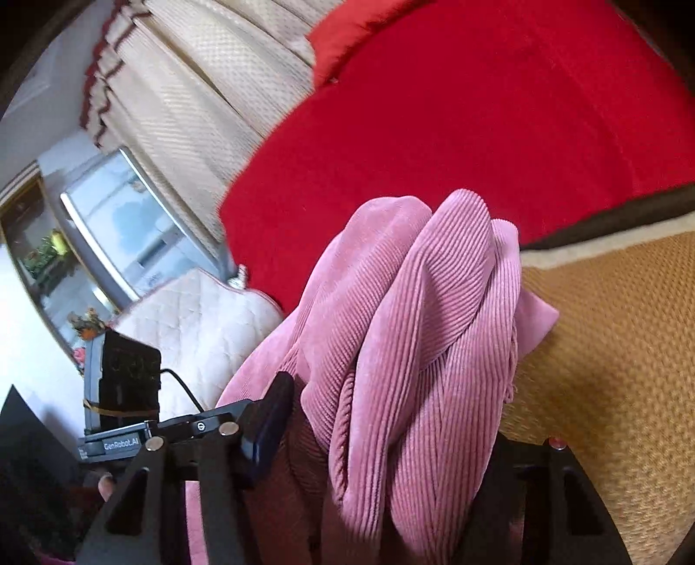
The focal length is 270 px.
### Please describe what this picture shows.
A black gripper is positioned around a bunched piece of pink ribbed fabric above a tan woven surface, with red fabric, a white quilted item and a cream curtain in the background.

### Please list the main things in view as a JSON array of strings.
["pink corduroy fabric", "black gripper", "red fabric", "tan woven surface", "white quilted item", "cream curtain", "window", "flowers"]

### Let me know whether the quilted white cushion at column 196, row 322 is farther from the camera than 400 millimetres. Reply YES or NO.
YES.

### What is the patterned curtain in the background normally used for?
Covering a window

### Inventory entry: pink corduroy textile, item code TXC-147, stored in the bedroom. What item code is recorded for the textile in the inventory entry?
TXC-147

